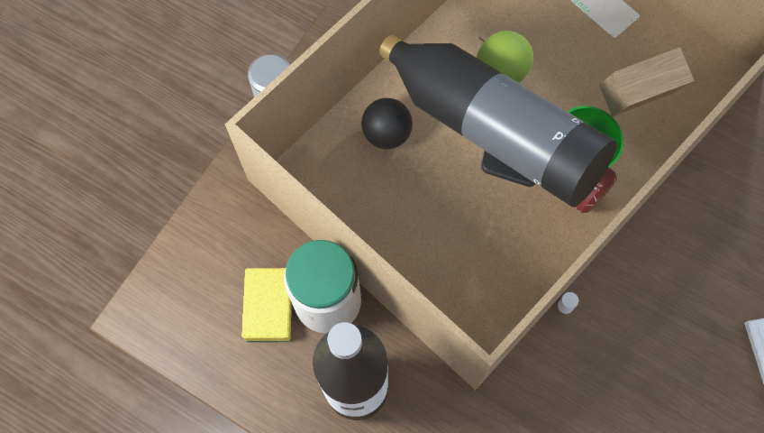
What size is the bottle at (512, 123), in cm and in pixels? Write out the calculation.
Real size ≈ 31.7 cm
Edges: (382, 41), (600, 178)
Size in the image = √((600 − 382)² + (178 − 41)²) = 257 px
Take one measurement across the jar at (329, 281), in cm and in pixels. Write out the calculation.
Real size ≈ 7.9 cm
Edges: (290, 298), (357, 271)
Size in the image = √((357 − 290)² + (298 − 271)²) = 72 px
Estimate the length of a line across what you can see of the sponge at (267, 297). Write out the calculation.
Real size ≈ 9.0 cm
Edges: (267, 268), (267, 341)
Size in the image = 341 − 268 = 73 px
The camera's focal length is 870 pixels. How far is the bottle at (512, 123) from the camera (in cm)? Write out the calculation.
Depth = focal length × real size ÷ size in the image = 870 × 31.7 ÷ 257 = 107.3 cm
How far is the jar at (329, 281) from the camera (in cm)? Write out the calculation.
Depth = focal length × real size ÷ size in the image = 870 × 7.9 ÷ 72 = 95.5 cm
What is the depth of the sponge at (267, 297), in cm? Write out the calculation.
Depth = focal length × real size ÷ size in the image = 870 × 9.0 ÷ 73 = 107.3 cm
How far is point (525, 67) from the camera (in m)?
1.065
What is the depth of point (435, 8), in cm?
122.1
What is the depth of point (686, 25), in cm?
121.5
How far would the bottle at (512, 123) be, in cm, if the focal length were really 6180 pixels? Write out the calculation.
Depth = focal length × real size ÷ size in the image = 6180 × 31.7 ÷ 257 = 762.3 cm
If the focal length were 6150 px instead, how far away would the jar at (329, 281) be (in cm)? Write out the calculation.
Depth = focal length × real size ÷ size in the image = 6150 × 7.9 ÷ 72 = 674.8 cm
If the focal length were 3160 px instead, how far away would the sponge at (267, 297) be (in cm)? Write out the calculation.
Depth = focal length × real size ÷ size in the image = 3160 × 9.0 ÷ 73 = 389.6 cm
